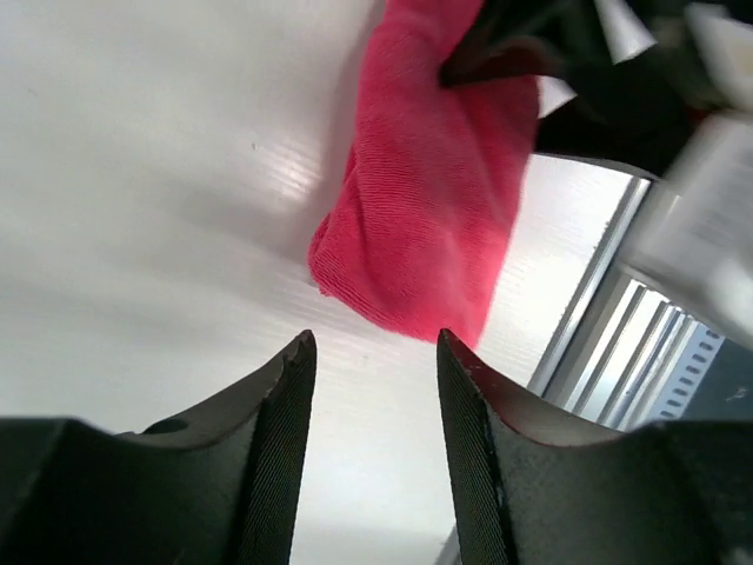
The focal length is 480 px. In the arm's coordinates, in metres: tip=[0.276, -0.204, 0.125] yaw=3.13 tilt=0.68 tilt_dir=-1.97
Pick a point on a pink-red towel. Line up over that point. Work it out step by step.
Pink-red towel: pixel (408, 247)
Going straight down, the gripper lands at: (323, 275)
Gap right in the image ≈ 0.037 m
Gap up in the image ≈ 0.014 m
Image right, in the arm's axes = (cos(yaw), sin(yaw)) = (cos(3.13), sin(3.13)) = (-1.000, 0.012)
Image up, in the arm's axes = (-sin(yaw), cos(yaw)) = (-0.012, -1.000)
Move = gap right × image right + gap up × image up = 0.037 × (-1.000, 0.012) + 0.014 × (-0.012, -1.000) = (-0.037, -0.014) m
Target = tip + move = (0.276, -0.204) + (-0.037, -0.014) = (0.239, -0.218) m
Distance to move = √((-0.037)² + (-0.014)²) = 0.040 m
Lined up before moving (within 0.02 m)? 0.040 ≥ 0.02, so no
